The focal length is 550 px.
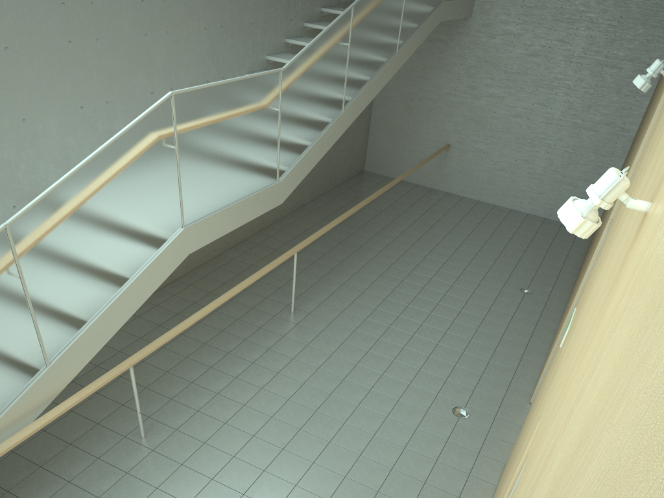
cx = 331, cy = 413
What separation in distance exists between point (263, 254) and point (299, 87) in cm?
287

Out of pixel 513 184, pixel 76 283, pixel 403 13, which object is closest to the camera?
pixel 76 283

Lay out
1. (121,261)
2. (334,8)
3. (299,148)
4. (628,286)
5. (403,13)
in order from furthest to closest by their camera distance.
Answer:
(334,8), (403,13), (299,148), (121,261), (628,286)

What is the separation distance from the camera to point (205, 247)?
758cm

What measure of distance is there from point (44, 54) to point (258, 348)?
3223 mm

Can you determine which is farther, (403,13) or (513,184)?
(513,184)

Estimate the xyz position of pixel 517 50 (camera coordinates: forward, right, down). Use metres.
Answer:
(9.15, 3.07, -6.04)

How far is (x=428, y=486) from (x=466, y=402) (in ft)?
4.51

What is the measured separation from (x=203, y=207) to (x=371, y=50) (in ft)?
11.1

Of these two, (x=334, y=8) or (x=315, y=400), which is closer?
(x=315, y=400)

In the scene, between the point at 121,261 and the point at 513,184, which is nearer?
the point at 121,261

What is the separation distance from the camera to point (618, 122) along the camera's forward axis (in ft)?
29.7

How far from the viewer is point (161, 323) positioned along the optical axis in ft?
21.2

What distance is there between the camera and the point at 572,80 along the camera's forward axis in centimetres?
904

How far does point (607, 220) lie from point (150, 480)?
469 cm

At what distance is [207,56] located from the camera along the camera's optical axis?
6.30 meters

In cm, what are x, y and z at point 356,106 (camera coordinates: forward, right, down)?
(665, 30, -371)

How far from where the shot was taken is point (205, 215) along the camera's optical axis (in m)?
4.85

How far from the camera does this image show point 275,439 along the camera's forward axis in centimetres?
519

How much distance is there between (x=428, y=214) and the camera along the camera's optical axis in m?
9.92

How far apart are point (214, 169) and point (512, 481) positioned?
12.0 feet

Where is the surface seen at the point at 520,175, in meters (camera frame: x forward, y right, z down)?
(10.17, 3.48, -4.40)

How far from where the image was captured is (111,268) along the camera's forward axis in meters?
4.09
